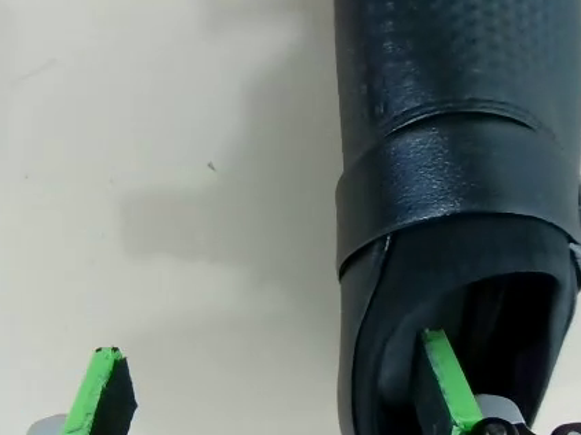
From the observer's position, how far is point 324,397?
0.24 meters

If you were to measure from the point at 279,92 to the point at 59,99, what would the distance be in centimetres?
9.2

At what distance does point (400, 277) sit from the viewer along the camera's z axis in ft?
0.36

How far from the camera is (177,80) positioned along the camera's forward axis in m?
0.18

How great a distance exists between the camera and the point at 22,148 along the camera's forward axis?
197 millimetres

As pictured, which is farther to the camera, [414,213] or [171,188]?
[171,188]

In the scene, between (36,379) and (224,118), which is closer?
(224,118)

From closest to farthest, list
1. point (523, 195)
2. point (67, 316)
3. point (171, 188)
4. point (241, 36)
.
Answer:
point (523, 195)
point (241, 36)
point (171, 188)
point (67, 316)

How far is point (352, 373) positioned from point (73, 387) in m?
0.20

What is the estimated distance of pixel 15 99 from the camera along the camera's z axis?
18.9cm

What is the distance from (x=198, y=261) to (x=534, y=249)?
145 mm

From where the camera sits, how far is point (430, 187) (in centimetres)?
10.9

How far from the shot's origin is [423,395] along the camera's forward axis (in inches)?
4.67

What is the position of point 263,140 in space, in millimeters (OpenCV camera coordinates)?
(-10, -30, 190)

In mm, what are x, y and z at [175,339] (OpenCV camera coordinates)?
(-55, 59, 229)

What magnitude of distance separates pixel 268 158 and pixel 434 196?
0.10 meters

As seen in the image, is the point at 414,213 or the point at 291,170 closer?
the point at 414,213

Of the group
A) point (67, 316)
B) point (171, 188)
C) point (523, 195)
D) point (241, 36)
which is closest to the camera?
point (523, 195)

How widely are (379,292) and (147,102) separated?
0.12 m

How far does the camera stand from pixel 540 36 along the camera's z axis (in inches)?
4.66

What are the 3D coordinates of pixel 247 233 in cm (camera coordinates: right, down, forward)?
(-1.8, 0.7, 20.6)

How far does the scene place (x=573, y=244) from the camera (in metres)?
0.11

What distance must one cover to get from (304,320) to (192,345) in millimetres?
56
